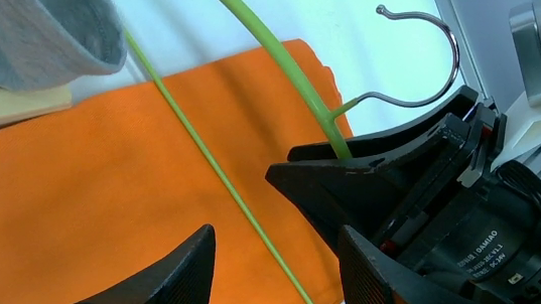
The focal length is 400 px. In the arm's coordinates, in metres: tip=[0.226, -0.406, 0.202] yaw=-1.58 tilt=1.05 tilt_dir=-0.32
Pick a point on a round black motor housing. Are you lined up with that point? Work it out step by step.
Round black motor housing: at (503, 233)
Spot straight below the gripper: (172, 232)
Offset right in the image ≈ 0.119 m
Offset up in the image ≈ 0.001 m
Image right, in the arm's axes = (cos(yaw), sin(yaw)) = (cos(-1.58), sin(-1.58)) = (-0.009, -1.000)
Image up, in the arm's axes = (-sin(yaw), cos(yaw)) = (1.000, -0.009)
Move = offset right × image right + offset up × image up = 0.119 × (-0.009, -1.000) + 0.001 × (1.000, -0.009) = (0.000, -0.119) m
New position = tip + move = (0.226, -0.406) + (0.000, -0.119) = (0.226, -0.525) m
Length of the move = √(0.000² + (-0.119)²) = 0.119 m
Lined up (within 0.02 m)? 0.119 ≥ 0.02, so no
